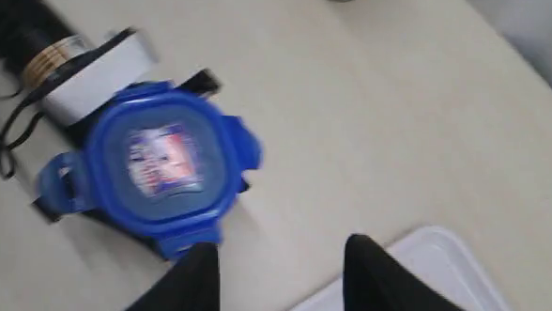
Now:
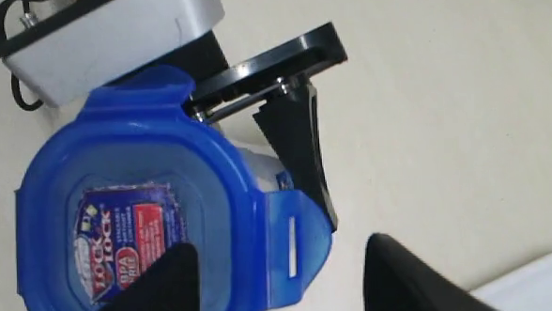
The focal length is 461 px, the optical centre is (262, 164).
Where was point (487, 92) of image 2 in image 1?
[352, 109]
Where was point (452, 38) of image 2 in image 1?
[320, 73]
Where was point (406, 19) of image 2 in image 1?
[283, 63]
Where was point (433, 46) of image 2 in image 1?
[306, 81]
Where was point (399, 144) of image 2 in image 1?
[287, 157]
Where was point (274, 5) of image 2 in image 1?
[179, 66]
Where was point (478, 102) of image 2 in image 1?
[346, 118]
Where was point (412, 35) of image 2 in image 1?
[289, 74]
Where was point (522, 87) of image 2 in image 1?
[380, 102]
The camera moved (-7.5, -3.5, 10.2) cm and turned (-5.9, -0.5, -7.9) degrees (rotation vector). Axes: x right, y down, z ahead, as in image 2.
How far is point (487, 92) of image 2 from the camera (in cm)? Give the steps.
In image 1: (352, 109)
Lens distortion: small
Without the rotation = (352, 109) rotated by (5.9, 0.5, 7.9) degrees = (368, 74)
Disparity in x = 368 - 487 = -119 px
Pixels from centre = 368 - 262 = 106 px
Depth = (focal length * move right - pixels from centre * move ahead) / disparity = (461 * (-7.5) - 106 * 10.2) / (-119) = (-3457.5 - 1081.2) / (-119) = -4538.7 / (-119) = 38.1 cm
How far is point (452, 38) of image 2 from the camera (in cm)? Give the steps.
In image 1: (320, 73)
Lens distortion: small
Without the rotation = (320, 73) rotated by (5.9, 0.5, 7.9) degrees = (341, 32)
Disparity in x = 341 - 452 = -111 px
Pixels from centre = 341 - 262 = 79 px
Depth = (focal length * move right - pixels from centre * move ahead) / disparity = (461 * (-7.5) - 79 * 10.2) / (-111) = (-3457.5 - 805.8) / (-111) = -4263.3 / (-111) = 38.4 cm
